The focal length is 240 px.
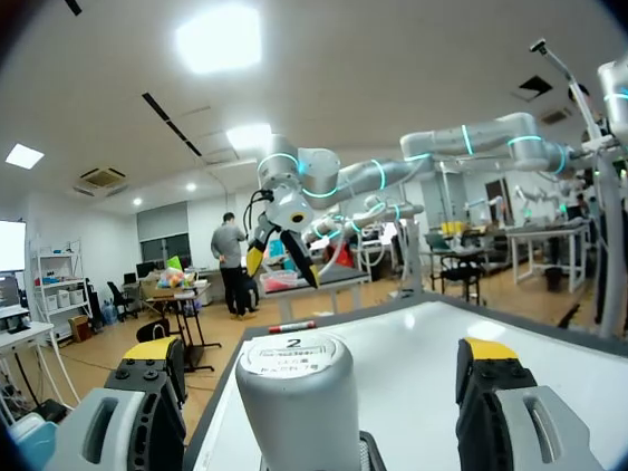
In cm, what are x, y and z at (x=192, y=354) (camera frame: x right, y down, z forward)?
(-129.6, 123.9, 202.4)

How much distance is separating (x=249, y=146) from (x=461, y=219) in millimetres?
4399

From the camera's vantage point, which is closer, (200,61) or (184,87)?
(200,61)

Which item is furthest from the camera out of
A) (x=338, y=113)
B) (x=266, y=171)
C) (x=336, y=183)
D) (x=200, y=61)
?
(x=338, y=113)

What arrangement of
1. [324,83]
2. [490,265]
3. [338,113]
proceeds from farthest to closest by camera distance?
[490,265]
[338,113]
[324,83]

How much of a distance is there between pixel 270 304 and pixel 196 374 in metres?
2.60

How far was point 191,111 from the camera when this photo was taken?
2.07 m

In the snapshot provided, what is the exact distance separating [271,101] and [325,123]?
95.5cm

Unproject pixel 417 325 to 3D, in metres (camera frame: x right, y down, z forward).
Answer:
(0.258, 0.225, 0.520)

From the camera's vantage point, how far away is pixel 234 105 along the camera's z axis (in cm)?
222.4

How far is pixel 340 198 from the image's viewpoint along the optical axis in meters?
0.66

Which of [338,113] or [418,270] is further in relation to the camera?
[338,113]

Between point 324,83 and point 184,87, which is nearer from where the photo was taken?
point 184,87

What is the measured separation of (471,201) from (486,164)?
1.06m

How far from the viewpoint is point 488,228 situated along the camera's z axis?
3.29m

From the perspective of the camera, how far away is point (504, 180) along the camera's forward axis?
4.21 meters

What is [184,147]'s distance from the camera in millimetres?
2810

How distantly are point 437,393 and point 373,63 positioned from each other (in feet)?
8.22

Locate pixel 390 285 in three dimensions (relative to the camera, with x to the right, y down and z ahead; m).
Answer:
(1.370, 0.886, 3.998)

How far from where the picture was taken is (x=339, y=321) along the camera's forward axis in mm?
672

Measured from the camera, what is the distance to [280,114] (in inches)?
103.33

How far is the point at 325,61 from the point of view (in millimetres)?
1769

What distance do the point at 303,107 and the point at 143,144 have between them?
214.0 cm
